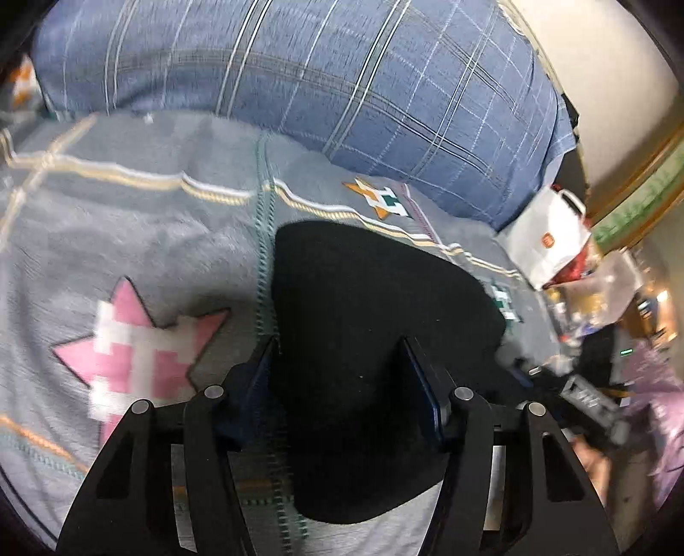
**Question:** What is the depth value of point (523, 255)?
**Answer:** The distance between the lens and point (523, 255) is 20.9 in.

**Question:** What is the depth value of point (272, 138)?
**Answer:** The distance between the lens and point (272, 138) is 10.8 in.

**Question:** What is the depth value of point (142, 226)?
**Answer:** The distance between the lens and point (142, 226) is 5.2 in.

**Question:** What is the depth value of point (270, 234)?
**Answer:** The distance between the lens and point (270, 234) is 7.3 in.

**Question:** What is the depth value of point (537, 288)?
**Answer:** The distance between the lens and point (537, 288) is 21.3 in.

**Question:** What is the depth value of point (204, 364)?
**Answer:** The distance between the lens and point (204, 364) is 4.6 in.

